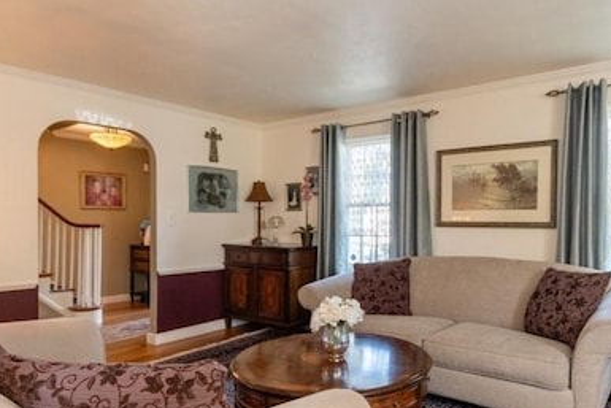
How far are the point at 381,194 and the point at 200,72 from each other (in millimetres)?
2018

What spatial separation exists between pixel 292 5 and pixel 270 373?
190 centimetres

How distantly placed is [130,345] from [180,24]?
3276 mm

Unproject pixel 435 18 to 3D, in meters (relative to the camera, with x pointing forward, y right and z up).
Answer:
(2.57, 0.76, 1.06)

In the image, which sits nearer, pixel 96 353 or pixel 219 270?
pixel 96 353

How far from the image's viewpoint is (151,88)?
4.25 m

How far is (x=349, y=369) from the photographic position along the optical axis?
7.22 ft

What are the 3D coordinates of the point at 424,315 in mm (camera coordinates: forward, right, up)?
(3474, 953, -886)

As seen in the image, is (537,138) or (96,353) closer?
(96,353)

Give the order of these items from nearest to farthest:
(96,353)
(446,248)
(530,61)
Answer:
(96,353) → (530,61) → (446,248)

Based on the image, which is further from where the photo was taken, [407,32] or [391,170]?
[391,170]

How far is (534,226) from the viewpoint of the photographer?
348 cm

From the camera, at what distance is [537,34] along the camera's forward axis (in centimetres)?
271

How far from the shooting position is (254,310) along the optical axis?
16.0 feet

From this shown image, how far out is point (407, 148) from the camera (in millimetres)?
4175

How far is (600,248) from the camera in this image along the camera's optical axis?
3035mm

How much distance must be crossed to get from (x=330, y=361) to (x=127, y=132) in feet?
10.8

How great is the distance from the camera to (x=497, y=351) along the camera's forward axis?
2534 millimetres

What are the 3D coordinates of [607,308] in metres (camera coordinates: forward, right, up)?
(2.36, 1.73, -0.60)

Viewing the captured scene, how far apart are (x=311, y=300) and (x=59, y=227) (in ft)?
10.5

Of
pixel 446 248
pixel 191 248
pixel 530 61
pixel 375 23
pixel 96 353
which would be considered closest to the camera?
pixel 96 353

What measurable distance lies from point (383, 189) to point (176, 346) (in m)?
2.55

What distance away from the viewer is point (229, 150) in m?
5.34
